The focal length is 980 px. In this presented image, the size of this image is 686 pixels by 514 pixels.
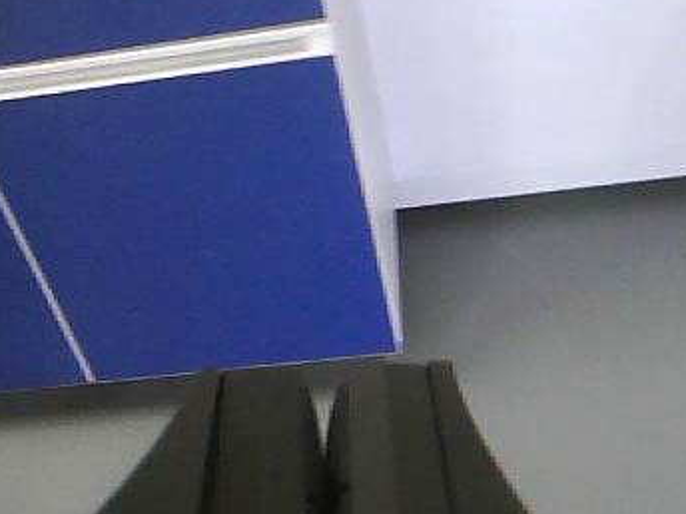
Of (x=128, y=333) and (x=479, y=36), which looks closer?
(x=128, y=333)

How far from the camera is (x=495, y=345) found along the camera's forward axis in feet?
4.211

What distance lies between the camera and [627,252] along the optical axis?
136.3cm

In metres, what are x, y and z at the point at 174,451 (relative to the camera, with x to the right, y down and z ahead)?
(-0.016, 0.018, 0.094)

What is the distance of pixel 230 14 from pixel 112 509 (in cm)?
85.9

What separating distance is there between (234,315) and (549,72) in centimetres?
54.6

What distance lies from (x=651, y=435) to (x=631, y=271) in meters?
0.269

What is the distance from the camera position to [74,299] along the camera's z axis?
45.49 inches

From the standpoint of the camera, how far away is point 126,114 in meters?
0.980

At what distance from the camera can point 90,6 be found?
2.950 feet

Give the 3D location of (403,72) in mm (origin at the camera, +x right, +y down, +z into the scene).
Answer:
(84, -253, 1329)

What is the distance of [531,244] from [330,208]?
458mm

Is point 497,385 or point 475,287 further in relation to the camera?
point 475,287

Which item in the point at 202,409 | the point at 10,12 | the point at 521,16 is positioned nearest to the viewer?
the point at 202,409

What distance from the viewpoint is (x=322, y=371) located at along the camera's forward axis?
4.292 ft

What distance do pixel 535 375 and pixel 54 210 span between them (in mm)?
612

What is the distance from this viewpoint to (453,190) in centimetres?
146.7

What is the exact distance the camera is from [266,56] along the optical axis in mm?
932

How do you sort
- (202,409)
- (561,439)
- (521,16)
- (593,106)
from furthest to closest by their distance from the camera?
(593,106), (521,16), (561,439), (202,409)

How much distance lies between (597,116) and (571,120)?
0.036 metres

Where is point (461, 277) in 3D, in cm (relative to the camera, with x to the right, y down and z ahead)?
(16.8, 2.9, 138.6)

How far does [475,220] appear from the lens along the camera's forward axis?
57.95 inches

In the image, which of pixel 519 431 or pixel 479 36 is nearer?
pixel 519 431
